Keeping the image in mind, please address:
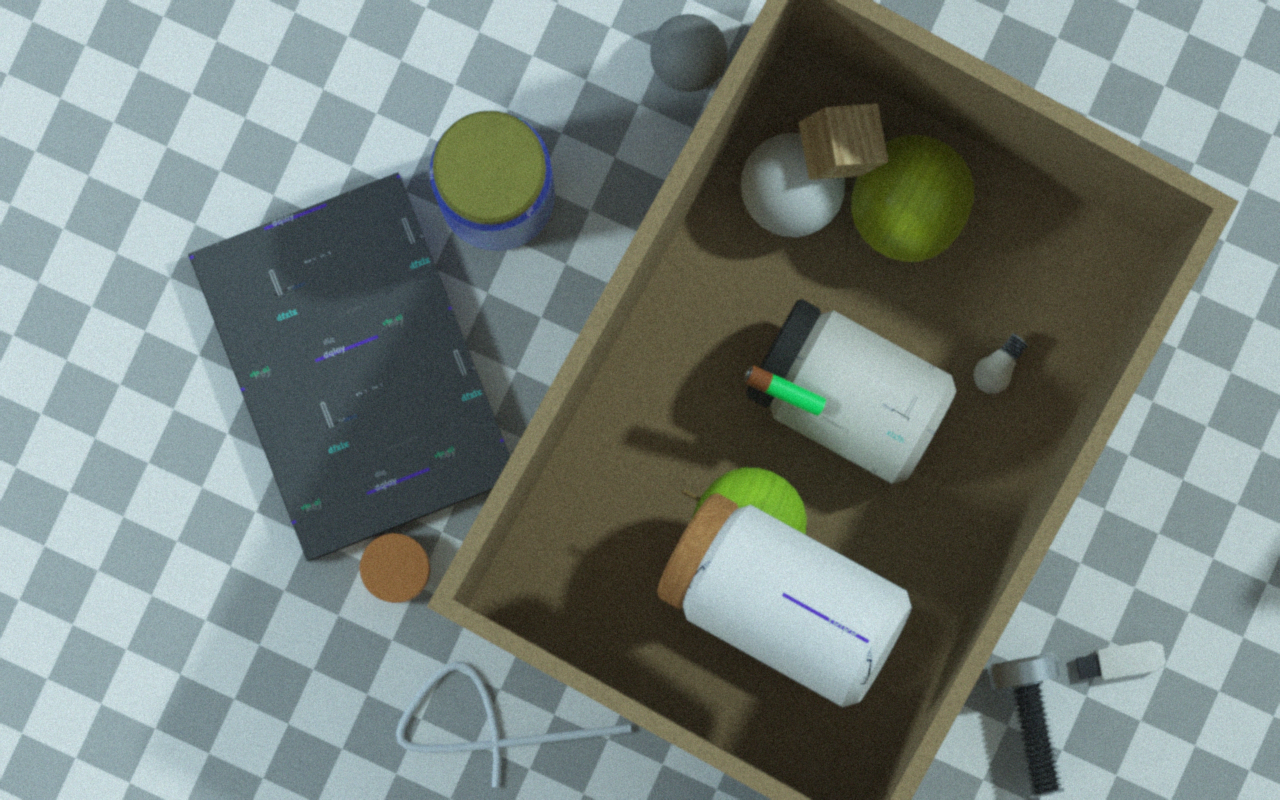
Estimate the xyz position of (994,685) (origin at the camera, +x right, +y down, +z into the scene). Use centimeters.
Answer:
(19.2, 15.5, 203.0)

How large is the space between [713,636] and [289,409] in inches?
10.37

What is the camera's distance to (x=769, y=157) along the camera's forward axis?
2.024 meters

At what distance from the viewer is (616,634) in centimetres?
205.5

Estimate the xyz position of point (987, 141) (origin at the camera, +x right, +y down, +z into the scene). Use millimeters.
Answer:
(191, -142, 2058)

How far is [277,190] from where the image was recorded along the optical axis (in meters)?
2.076

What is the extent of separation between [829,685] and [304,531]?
1.066ft

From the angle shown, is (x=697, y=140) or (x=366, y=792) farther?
(x=366, y=792)

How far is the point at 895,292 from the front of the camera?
2069mm

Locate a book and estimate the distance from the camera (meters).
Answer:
(352, 366), 2.053 meters

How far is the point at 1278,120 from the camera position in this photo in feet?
6.821

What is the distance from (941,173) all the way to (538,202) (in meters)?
0.218

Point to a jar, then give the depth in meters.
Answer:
(493, 180), 1.959 meters

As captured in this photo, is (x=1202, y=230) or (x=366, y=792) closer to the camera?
(x=1202, y=230)

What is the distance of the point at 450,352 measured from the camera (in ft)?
6.737

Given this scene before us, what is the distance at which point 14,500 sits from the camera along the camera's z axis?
2.063 meters

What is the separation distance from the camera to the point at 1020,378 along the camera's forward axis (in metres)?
2.065

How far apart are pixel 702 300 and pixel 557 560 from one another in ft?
0.538
